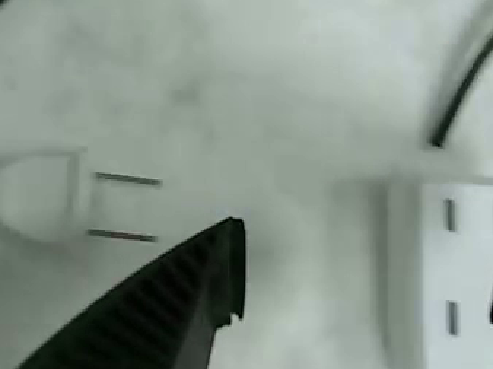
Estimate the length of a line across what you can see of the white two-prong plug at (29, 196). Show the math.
True span: about 2.0 cm
Edge pixels: (29, 155), (29, 238)
Span in the image = 238 - 155 = 83 px
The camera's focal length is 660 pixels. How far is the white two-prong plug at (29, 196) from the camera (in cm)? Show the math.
Distance from the camera = focal length * true span / span in the image = 660 * 2.0 / 83 = 15.9 cm
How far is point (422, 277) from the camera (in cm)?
15.1
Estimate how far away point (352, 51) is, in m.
0.175
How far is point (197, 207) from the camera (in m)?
0.161
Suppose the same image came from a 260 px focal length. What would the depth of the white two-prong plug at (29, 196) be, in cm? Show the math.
Distance from the camera = focal length * true span / span in the image = 260 * 2.0 / 83 = 6.3 cm
